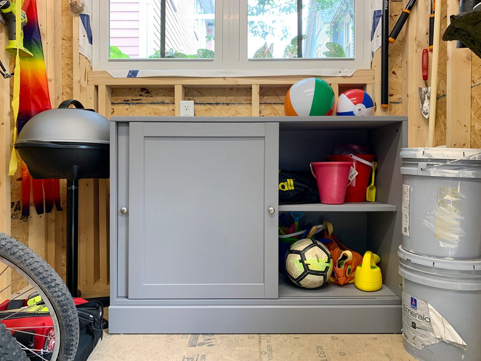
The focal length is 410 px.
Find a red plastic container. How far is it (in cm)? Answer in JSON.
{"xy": [360, 178], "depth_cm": 188.3}
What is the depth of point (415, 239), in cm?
150.6
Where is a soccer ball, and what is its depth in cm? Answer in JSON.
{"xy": [308, 263], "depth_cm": 174.5}
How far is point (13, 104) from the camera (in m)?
1.795
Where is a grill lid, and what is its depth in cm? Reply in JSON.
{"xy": [66, 125], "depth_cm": 163.9}
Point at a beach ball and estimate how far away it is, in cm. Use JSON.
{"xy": [309, 98], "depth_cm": 179.2}
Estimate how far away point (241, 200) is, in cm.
169.3
